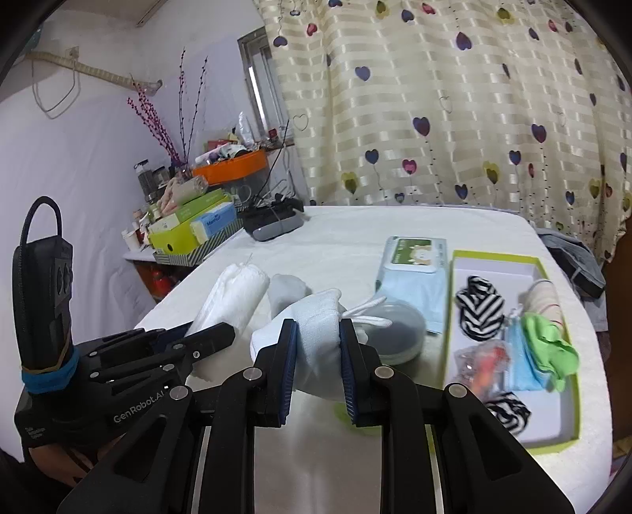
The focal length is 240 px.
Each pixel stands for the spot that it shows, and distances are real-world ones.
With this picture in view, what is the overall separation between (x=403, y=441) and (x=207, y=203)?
30.40 inches

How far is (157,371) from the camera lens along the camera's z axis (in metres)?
0.097

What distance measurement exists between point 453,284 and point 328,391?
252 millimetres

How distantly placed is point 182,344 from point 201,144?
924mm

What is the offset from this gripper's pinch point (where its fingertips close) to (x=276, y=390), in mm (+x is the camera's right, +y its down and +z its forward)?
(-14, 5, -56)

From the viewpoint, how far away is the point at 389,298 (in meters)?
0.251

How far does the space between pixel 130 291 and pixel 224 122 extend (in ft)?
3.031

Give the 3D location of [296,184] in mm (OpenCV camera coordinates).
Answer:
(-69, -309, 901)

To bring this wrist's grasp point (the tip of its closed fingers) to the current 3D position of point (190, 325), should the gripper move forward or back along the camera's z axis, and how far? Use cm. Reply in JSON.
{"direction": "forward", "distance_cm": 3.9}

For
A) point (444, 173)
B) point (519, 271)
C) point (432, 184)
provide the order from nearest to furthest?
point (519, 271) < point (444, 173) < point (432, 184)

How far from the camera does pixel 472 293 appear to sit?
0.243 m

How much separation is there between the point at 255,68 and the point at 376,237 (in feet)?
2.898

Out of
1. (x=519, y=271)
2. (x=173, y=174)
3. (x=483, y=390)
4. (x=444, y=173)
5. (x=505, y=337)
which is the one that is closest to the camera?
(x=483, y=390)

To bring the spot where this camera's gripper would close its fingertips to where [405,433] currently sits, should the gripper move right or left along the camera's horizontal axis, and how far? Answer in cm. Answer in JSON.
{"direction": "right", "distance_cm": 2.3}

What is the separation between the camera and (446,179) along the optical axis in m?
0.637

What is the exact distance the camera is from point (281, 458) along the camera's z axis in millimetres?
169

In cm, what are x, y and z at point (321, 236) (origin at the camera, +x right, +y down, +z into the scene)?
(1.6, -6.2, 52.9)

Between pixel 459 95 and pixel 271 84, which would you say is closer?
pixel 459 95

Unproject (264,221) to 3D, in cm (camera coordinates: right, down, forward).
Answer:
(-11.7, -10.3, 56.2)

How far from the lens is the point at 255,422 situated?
0.210ft

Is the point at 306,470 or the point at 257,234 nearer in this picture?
the point at 306,470

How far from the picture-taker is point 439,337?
0.804 ft

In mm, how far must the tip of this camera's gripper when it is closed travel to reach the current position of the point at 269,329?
26

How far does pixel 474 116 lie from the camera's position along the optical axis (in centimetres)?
49.9

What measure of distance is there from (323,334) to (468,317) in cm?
21.1

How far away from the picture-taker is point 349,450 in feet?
0.547
